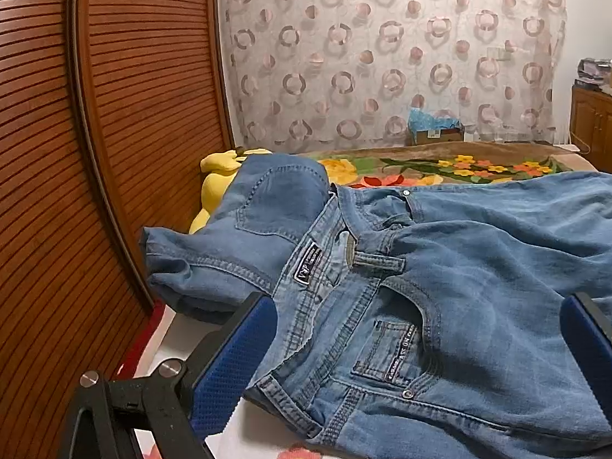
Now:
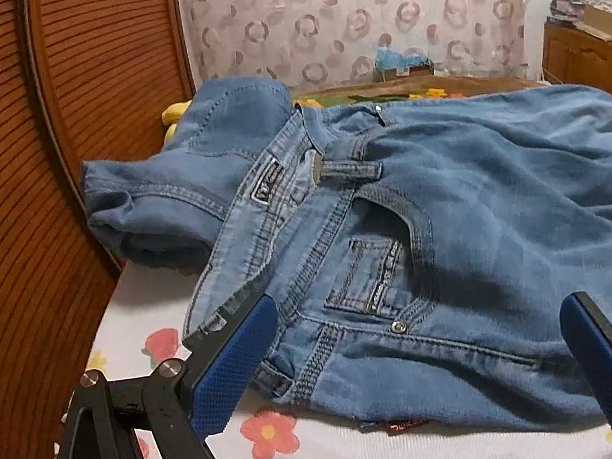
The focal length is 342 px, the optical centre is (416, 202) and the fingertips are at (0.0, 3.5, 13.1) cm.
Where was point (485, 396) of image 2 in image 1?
[468, 450]
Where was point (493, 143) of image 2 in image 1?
[500, 243]
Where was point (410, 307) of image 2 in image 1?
[418, 379]
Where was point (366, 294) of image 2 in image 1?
[385, 366]
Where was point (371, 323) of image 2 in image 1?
[387, 389]
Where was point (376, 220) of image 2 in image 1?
[397, 306]
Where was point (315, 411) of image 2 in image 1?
[338, 450]
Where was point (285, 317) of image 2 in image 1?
[320, 379]
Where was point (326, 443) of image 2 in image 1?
out of view
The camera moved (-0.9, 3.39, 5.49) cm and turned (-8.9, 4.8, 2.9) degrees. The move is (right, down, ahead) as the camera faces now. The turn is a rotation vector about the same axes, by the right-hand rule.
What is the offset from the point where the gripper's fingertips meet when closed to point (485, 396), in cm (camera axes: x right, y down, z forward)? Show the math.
In image 1: (468, 450)
Lens distortion: too large to triangulate
Depth by eye ≈ 15.2 cm
Right of the camera ≈ 3.5 cm
Down from the camera ≈ 10.0 cm
From the fingertips = (right, down, depth) - fingertips = (3.5, 10.0, 15.2) - (0.0, 3.5, 13.1) = (3.5, 6.5, 2.1) cm
Is that point where the fingertips would close? no
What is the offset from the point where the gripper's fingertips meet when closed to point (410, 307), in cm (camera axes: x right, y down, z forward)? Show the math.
In image 1: (418, 379)
Lens distortion: too large to triangulate
Depth by eye ≈ 19.7 cm
Right of the camera ≈ -0.4 cm
Down from the camera ≈ 6.3 cm
From the fingertips = (right, down, depth) - fingertips = (-0.4, 6.3, 19.7) - (0.0, 3.5, 13.1) = (-0.4, 2.8, 6.6) cm
Is that point where the fingertips would close? no
